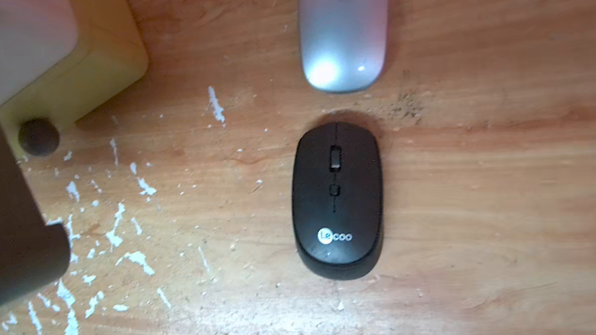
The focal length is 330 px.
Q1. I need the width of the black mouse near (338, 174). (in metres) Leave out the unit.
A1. 0.057

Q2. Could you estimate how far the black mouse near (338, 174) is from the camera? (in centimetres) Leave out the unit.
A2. 21.4

